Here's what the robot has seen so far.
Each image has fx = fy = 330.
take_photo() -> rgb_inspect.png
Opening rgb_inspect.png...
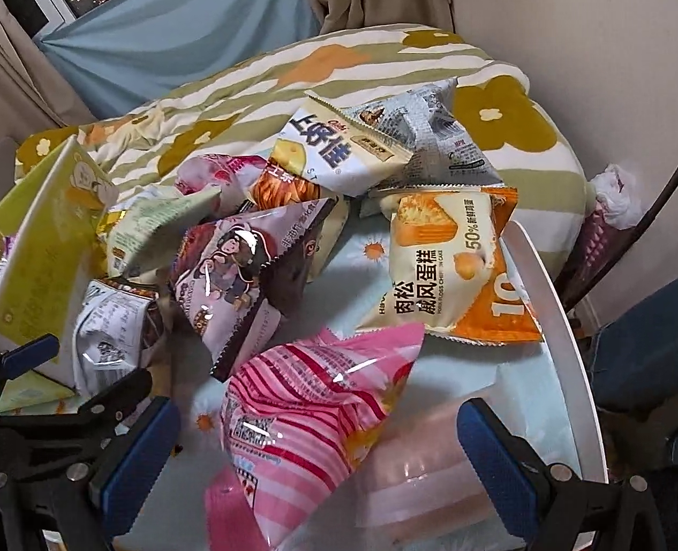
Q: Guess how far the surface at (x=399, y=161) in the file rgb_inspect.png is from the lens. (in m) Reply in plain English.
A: The scene depth at the surface at (x=399, y=161) in the file rgb_inspect.png is 0.194 metres.
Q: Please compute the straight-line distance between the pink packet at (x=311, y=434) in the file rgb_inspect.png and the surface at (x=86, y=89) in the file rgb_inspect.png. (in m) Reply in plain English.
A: The real-world distance between the pink packet at (x=311, y=434) in the file rgb_inspect.png and the surface at (x=86, y=89) in the file rgb_inspect.png is approximately 1.868 metres.
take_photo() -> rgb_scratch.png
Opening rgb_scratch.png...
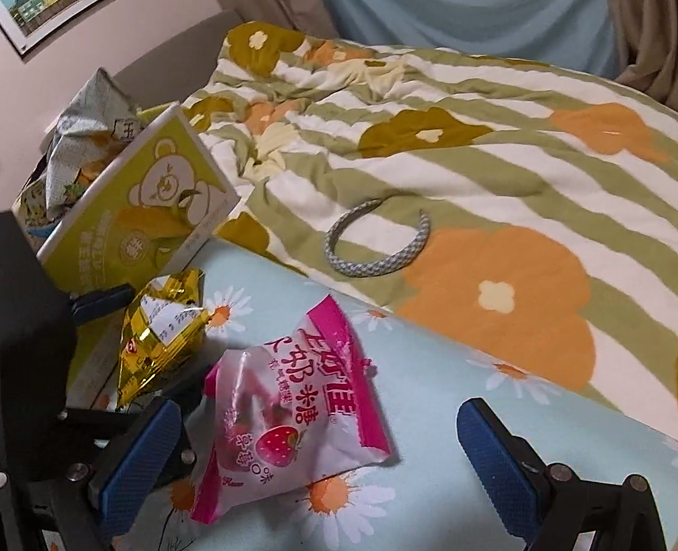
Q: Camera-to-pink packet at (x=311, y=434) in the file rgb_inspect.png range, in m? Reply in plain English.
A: In camera coordinates, the pink packet at (x=311, y=434) in the file rgb_inspect.png has a depth of 0.107 metres.
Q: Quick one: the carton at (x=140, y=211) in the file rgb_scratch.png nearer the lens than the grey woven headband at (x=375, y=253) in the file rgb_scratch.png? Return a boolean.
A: True
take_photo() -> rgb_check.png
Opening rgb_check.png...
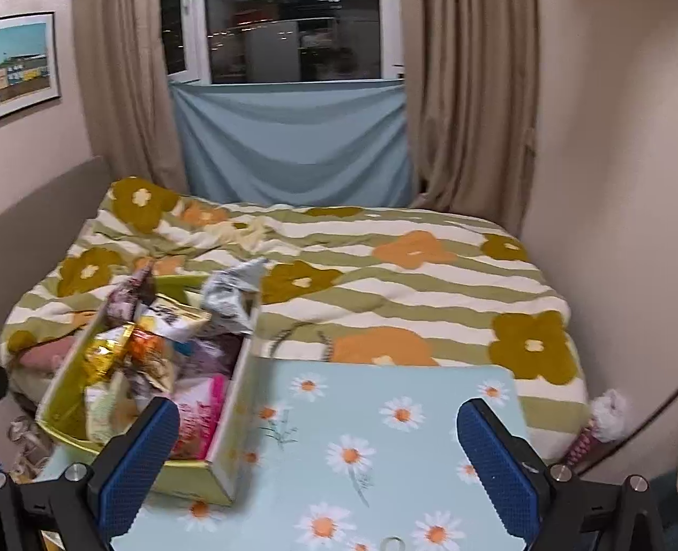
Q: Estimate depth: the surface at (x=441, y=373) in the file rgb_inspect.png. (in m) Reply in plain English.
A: Along the camera's viewing axis, the surface at (x=441, y=373) in the file rgb_inspect.png is 0.181 metres out.
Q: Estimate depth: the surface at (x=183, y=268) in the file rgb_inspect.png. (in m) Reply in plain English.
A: The camera is separated from the surface at (x=183, y=268) in the file rgb_inspect.png by 0.176 metres.
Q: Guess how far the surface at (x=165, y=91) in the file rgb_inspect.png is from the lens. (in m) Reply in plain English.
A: The range from the camera to the surface at (x=165, y=91) in the file rgb_inspect.png is 1.281 metres.
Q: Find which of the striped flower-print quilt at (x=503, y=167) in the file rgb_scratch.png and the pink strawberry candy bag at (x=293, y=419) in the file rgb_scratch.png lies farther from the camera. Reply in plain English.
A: Between the striped flower-print quilt at (x=503, y=167) in the file rgb_scratch.png and the pink strawberry candy bag at (x=293, y=419) in the file rgb_scratch.png, the more distant from the lens is the striped flower-print quilt.
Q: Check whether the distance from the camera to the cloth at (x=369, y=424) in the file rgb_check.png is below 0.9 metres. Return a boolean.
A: True
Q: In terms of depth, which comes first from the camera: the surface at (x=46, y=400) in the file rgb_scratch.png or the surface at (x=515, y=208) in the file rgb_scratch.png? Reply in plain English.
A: The surface at (x=46, y=400) in the file rgb_scratch.png and the surface at (x=515, y=208) in the file rgb_scratch.png differ in depth, and the closer of them is the surface at (x=46, y=400) in the file rgb_scratch.png.
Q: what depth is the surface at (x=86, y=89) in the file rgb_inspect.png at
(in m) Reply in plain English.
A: Measured from the camera, the surface at (x=86, y=89) in the file rgb_inspect.png is 1.078 metres away.
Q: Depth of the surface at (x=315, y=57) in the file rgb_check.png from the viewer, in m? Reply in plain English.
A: The surface at (x=315, y=57) in the file rgb_check.png is at a depth of 1.340 metres.
